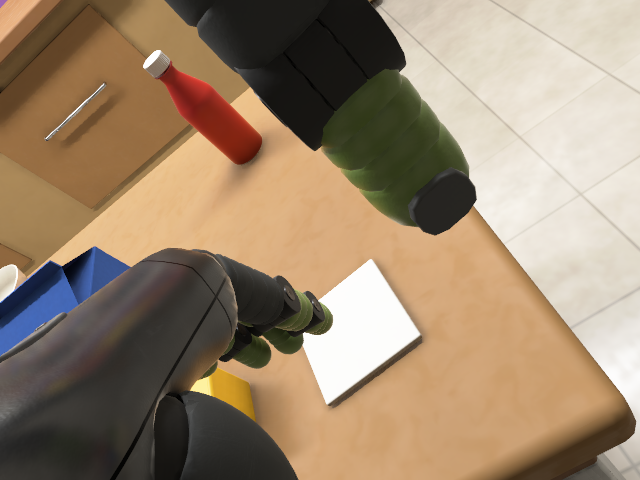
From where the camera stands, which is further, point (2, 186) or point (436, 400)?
point (2, 186)

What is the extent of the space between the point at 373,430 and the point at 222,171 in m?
0.47

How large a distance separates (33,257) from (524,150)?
2667 millimetres

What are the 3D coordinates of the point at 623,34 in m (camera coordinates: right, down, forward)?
(0.921, -0.624, 1.513)

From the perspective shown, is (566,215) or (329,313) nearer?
(329,313)

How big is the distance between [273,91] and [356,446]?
1.242 ft

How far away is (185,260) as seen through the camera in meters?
0.13

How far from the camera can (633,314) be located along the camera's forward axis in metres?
1.11

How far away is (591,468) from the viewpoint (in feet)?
1.40

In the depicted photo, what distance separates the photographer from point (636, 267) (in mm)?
1154

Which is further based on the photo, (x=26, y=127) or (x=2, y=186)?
(x=2, y=186)

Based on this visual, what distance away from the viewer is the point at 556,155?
1.43 metres

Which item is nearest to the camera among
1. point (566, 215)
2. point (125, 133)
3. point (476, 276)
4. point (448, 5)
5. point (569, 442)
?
point (569, 442)

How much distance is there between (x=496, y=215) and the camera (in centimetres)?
144.3

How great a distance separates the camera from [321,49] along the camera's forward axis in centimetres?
5.9

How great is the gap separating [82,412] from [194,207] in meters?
0.67

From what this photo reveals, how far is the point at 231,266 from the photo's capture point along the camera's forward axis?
151 mm

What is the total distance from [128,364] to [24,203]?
116.85 inches

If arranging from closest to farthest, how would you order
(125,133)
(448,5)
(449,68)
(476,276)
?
(476,276)
(449,68)
(448,5)
(125,133)

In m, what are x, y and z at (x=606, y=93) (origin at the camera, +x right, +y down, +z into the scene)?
(0.828, -0.423, 1.441)

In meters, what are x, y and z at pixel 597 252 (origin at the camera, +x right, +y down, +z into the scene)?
(0.681, 0.031, 1.223)

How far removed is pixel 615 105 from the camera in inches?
55.26

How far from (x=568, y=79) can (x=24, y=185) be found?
2514 millimetres
